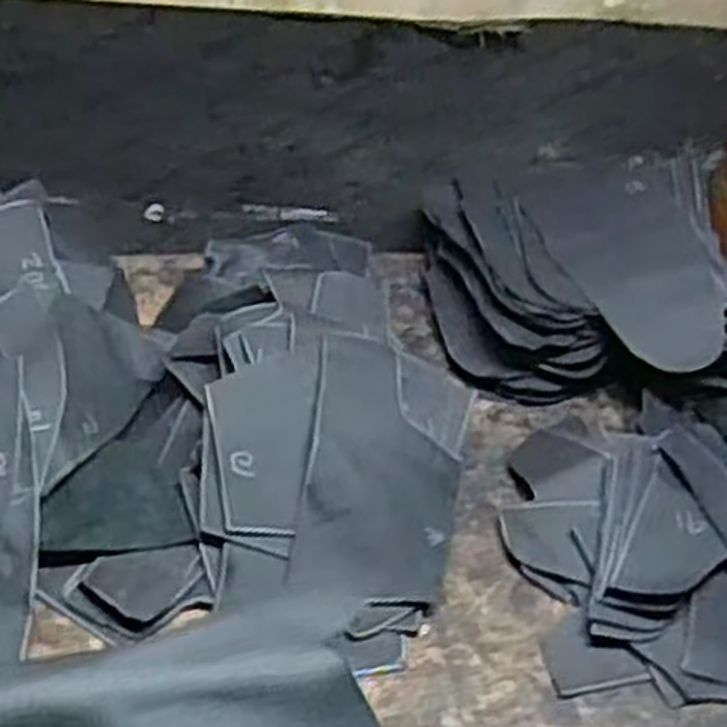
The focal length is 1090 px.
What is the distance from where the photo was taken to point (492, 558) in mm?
536

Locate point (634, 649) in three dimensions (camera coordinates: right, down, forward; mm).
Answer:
(121, 127, 497)

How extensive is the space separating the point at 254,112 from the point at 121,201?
0.110m

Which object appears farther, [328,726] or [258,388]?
[258,388]

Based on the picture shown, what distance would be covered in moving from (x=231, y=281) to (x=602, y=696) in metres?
0.304

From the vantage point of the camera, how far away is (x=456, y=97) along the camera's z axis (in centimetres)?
71.6

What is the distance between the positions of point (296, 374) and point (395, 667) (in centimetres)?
14.3

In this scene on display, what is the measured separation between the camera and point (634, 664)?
19.40 inches

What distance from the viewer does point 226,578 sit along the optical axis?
0.493 m

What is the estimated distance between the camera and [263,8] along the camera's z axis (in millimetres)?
675

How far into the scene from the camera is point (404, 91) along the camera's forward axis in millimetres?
711

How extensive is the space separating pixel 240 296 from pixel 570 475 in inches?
8.20

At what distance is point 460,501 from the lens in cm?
57.0

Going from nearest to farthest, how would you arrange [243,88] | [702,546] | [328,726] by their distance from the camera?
[328,726] < [702,546] < [243,88]

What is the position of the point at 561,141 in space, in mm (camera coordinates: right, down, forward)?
(135, -152, 737)

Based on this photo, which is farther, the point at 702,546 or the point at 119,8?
the point at 119,8

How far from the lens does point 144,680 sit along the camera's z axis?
195 mm

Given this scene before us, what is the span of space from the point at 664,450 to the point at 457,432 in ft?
0.340

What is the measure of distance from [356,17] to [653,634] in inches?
15.88

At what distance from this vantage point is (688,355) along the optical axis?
596mm

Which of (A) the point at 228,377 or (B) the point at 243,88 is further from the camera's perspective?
(B) the point at 243,88

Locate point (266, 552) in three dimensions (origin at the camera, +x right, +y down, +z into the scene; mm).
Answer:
(-44, 85, 494)

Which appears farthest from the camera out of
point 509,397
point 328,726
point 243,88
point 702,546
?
point 243,88
